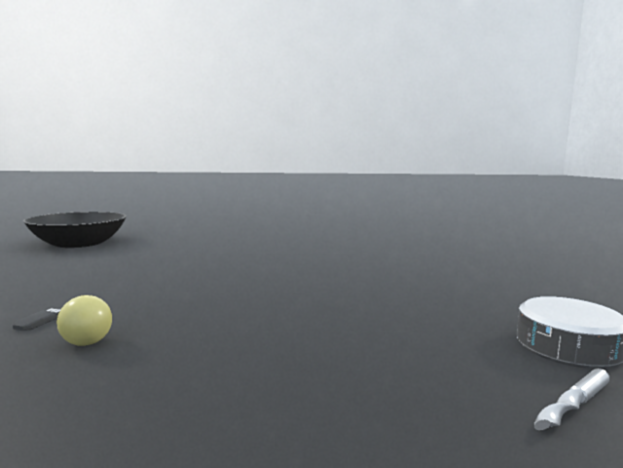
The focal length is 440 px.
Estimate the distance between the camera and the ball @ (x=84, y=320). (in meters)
0.367 metres
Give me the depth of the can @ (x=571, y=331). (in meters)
0.355 metres
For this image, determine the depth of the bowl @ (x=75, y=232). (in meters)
0.726 metres
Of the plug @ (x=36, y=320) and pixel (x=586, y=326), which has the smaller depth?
pixel (x=586, y=326)
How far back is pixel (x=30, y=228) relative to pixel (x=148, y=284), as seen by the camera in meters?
0.165 metres
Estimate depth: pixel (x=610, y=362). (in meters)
0.355 metres
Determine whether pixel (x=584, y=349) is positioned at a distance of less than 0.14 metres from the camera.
no
